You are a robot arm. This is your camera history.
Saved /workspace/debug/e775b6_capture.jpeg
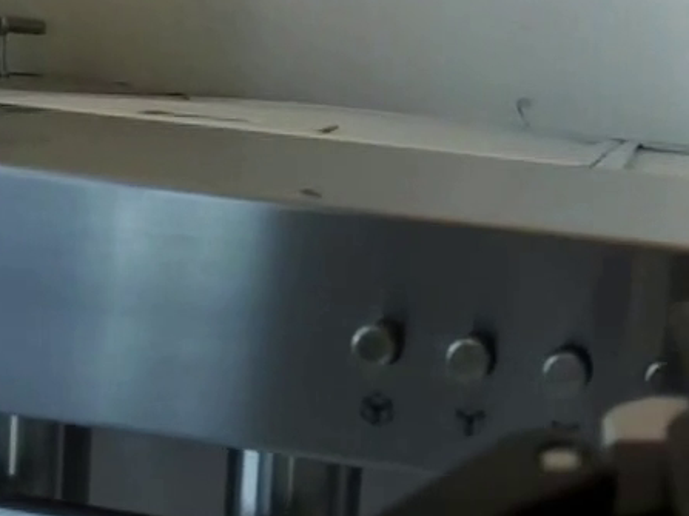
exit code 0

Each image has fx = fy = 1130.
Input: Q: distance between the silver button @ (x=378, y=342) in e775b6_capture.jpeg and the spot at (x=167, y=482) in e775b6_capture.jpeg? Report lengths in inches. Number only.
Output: 3.3
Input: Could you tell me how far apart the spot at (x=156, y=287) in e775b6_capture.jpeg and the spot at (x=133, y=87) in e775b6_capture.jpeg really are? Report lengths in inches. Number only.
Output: 22.8
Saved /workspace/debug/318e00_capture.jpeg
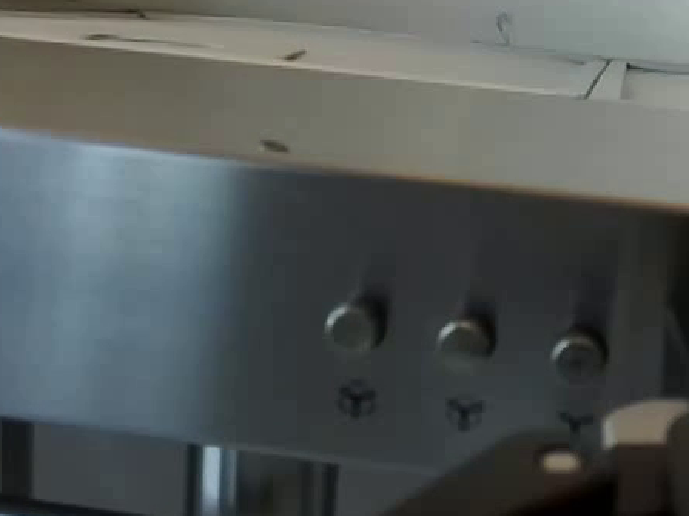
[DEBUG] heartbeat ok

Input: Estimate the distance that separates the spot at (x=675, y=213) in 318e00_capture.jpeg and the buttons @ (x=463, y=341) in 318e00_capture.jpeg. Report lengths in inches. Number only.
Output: 1.6
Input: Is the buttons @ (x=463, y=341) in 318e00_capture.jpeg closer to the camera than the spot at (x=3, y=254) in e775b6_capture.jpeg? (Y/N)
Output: Y.
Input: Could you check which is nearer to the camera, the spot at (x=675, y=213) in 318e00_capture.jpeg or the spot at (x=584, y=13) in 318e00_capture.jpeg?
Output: spot at (x=675, y=213) in 318e00_capture.jpeg
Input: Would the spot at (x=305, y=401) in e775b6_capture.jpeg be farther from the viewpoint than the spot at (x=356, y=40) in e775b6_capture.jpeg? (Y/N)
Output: N.
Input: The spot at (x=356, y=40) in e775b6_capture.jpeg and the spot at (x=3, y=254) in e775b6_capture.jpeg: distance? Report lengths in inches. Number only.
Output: 20.9
